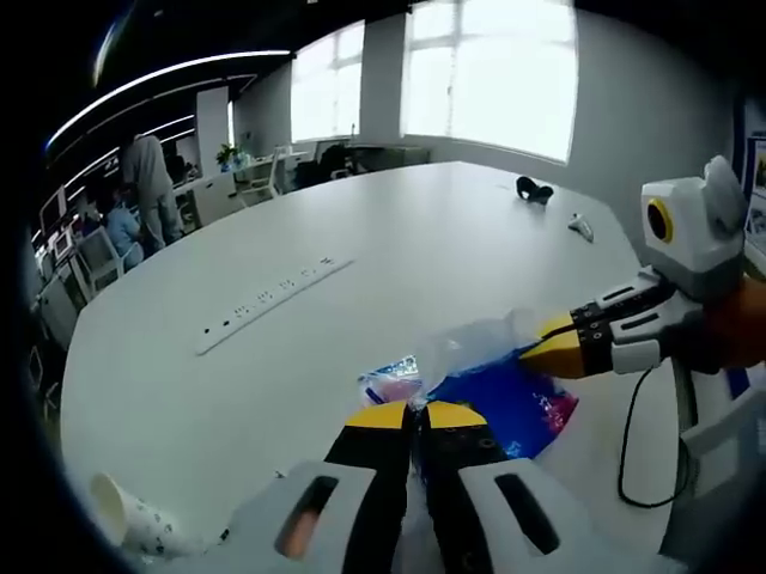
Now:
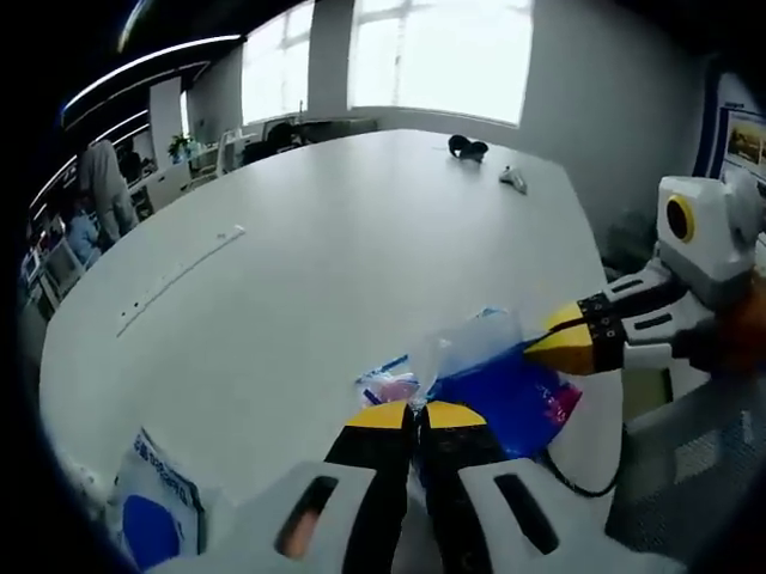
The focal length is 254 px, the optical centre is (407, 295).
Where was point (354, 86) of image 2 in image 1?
[407, 113]
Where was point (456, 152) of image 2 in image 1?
[524, 194]
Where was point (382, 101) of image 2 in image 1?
[435, 130]
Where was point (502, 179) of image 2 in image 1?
[569, 226]
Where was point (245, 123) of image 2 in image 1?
[294, 141]
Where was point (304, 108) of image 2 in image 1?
[356, 131]
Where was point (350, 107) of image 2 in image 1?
[402, 134]
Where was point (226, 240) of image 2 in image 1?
[337, 267]
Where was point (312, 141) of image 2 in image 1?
[366, 167]
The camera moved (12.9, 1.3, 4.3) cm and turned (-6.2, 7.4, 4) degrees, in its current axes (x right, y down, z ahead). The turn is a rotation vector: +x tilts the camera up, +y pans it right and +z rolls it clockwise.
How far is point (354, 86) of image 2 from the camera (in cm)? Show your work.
Same point in image 1: (407, 113)
Lens distortion: too large to triangulate
Depth ≈ 193.2 cm
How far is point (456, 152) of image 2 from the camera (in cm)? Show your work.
Same point in image 1: (524, 194)
Lens distortion: too large to triangulate
Depth ≈ 83.4 cm
